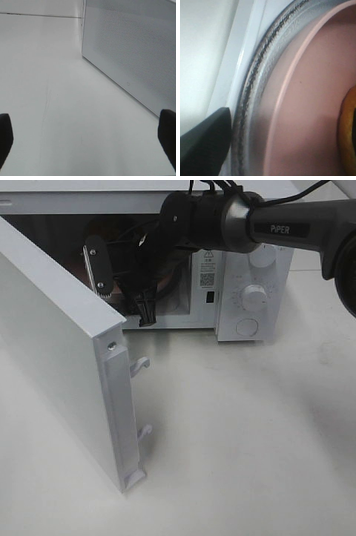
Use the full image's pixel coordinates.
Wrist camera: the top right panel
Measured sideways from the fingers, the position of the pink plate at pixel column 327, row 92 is 0.030 m right.
